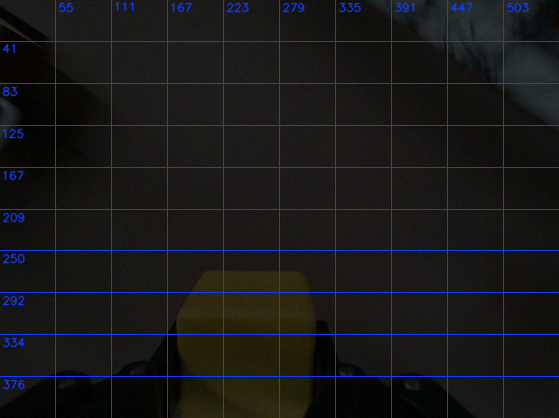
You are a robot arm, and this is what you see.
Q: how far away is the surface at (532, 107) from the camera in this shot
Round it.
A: 47 cm.
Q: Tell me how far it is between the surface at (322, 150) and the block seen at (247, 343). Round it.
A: 45 cm.
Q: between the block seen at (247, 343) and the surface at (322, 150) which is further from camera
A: The surface at (322, 150).
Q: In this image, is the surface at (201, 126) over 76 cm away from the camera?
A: No.
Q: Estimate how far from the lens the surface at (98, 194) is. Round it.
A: 59 cm.
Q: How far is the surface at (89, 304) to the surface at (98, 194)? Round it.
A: 19 cm.
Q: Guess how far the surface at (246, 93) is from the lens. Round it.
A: 56 cm.
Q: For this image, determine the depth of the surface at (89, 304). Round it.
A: 59 cm.
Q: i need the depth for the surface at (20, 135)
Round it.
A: 60 cm.
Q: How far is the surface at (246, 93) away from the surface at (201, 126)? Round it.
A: 9 cm.
